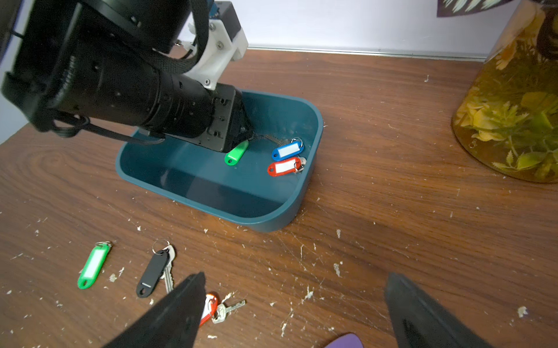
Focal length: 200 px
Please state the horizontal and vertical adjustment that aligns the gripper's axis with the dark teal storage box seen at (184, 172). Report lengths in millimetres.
Left 166 mm; down 49 mm.
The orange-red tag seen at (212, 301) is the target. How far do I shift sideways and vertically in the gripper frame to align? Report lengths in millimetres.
Left 81 mm; down 119 mm.
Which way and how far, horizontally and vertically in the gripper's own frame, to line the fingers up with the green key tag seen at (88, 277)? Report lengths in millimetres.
Left 251 mm; down 129 mm.
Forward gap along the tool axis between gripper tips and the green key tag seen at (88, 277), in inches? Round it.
About 4 in.
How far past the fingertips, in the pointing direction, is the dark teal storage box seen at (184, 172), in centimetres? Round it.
About 22 cm.
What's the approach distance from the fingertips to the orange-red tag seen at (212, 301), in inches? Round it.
About 3 in.
